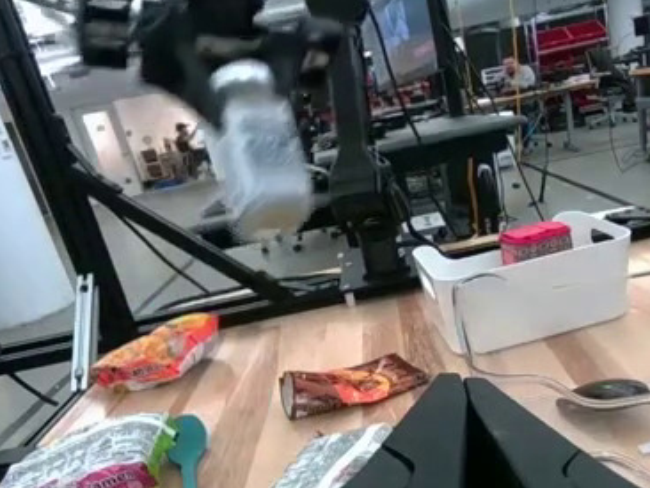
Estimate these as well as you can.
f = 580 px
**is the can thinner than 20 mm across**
No.

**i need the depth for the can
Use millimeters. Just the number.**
362

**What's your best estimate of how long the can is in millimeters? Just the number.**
118

